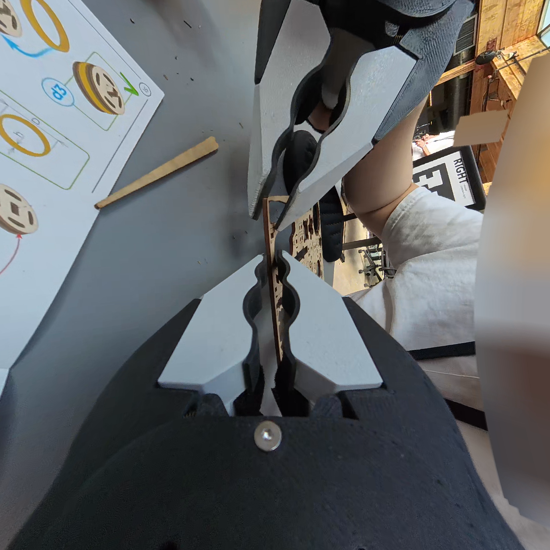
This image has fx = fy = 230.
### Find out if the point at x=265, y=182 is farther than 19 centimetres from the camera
Nope.

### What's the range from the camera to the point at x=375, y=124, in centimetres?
11.4 centimetres.

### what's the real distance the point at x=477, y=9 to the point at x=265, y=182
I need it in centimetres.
821.2 centimetres.

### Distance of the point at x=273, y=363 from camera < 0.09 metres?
Nope.

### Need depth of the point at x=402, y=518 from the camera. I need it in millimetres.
40 millimetres.

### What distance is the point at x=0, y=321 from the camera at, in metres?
0.074 metres.

